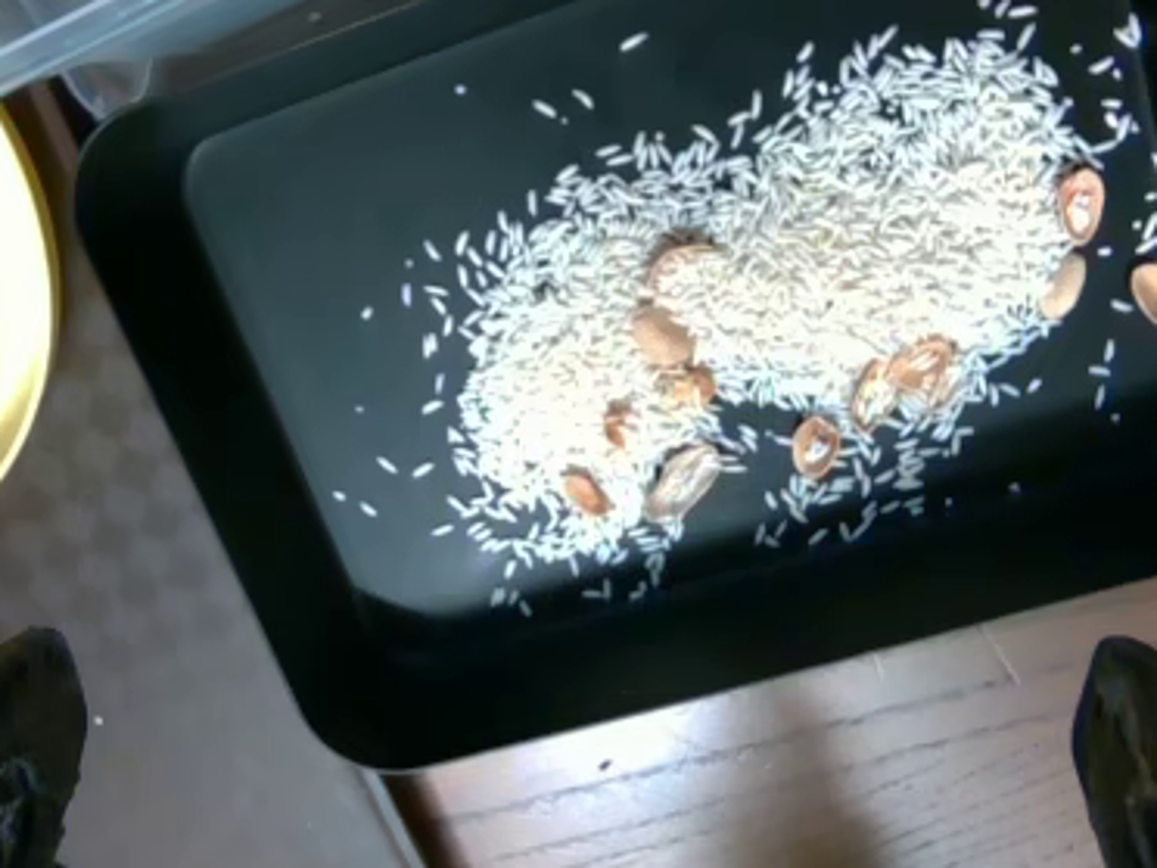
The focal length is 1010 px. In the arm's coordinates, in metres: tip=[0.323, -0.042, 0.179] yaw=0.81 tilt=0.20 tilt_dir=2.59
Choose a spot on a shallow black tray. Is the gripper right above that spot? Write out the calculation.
Shallow black tray: pixel (269, 185)
Spot straight below the gripper: (599, 322)
Error right in the picture ≈ -0.090 m
Error up in the picture ≈ 0.037 m
Picture right, in the arm's axes = (cos(yaw), sin(yaw)) = (cos(0.81), sin(0.81)) = (0.689, 0.724)
Picture up, in the arm's axes = (-sin(yaw), cos(yaw)) = (-0.724, 0.689)
Move = error right * picture right + error up * picture up = -0.090 * (0.689, 0.724) + 0.037 * (-0.724, 0.689) = (-0.089, -0.040) m
Goal = tip + move = (0.323, -0.042) + (-0.089, -0.040) = (0.234, -0.082) m
Distance to move = sqrt((-0.089)^2 + (-0.040)^2) = 0.098 m
Lined up (within 0.02 m)? 0.098 >= 0.02, so no
